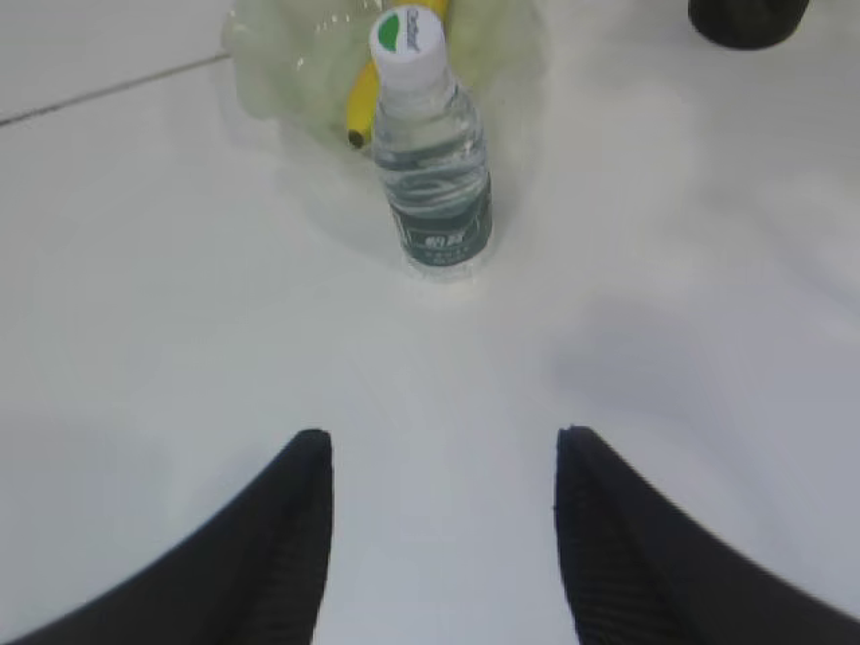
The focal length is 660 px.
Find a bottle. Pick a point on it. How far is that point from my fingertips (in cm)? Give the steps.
Where the fingertips would meet: at (443, 474), depth ≈ 12.0 cm
Bottle: at (427, 148), depth ≈ 31.7 cm
Ahead = object depth − fingertip depth = 31.7 − 12.0 = 19.7 cm
Right of the fingertips ≈ -0.4 cm
Down from the fingertips ≈ -10.5 cm
Distance = √(ahead² + right² + down²) = √(19.7² + (-0.4)² + (-10.5)²) = 22.3 cm
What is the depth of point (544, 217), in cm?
44.0
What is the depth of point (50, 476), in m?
0.405
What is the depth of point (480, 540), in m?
0.357
